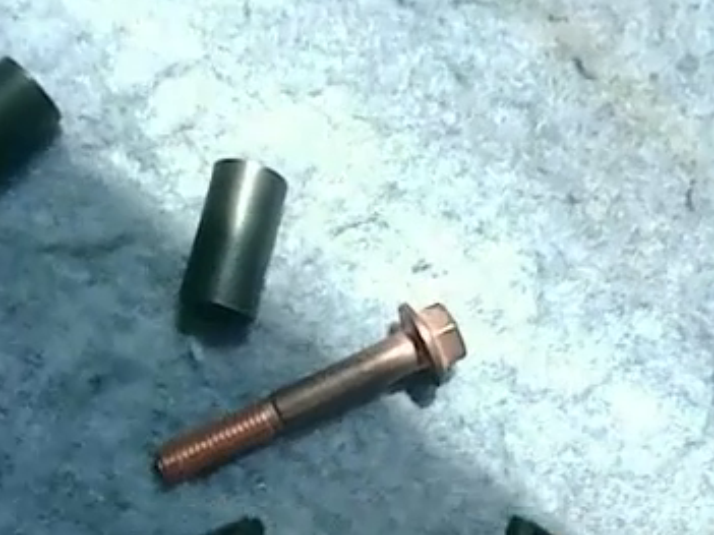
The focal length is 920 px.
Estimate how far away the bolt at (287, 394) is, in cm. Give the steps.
True size: about 7.0 cm
Opposite edges: (167, 442), (457, 329)
Apparent size = sqrt((457 - 167)^2 + (442 - 329)^2) = 311 px
Depth = focal length * true size / apparent size = 920 * 7.0 / 311 = 20.7 cm
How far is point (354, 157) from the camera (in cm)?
22.5
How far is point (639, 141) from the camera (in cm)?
23.4
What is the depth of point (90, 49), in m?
0.222
